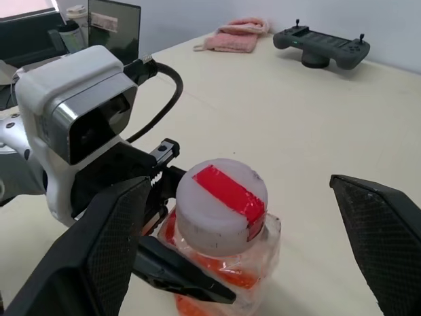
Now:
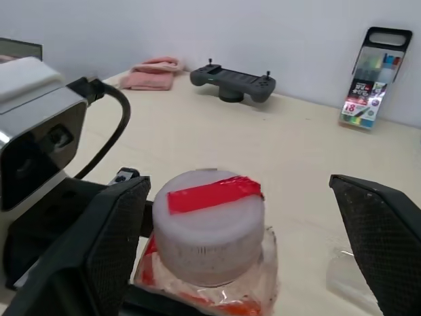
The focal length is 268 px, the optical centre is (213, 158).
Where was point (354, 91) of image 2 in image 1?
out of view
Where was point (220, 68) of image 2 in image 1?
[307, 30]
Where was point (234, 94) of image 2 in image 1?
[318, 59]
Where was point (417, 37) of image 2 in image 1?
out of view
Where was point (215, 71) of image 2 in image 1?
[301, 33]
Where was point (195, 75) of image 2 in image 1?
[279, 37]
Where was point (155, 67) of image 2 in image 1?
[239, 28]
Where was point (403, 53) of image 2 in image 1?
out of view
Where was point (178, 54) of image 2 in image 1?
[266, 14]
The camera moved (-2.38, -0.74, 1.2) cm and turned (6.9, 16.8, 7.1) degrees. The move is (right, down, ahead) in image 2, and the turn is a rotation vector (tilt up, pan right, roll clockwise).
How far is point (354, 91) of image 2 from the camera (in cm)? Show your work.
Same point in image 1: out of view, so can't triangulate
Depth ≈ 55.4 cm
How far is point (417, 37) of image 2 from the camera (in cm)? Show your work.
Same point in image 1: out of view, so can't triangulate
Depth ≈ 51.3 cm
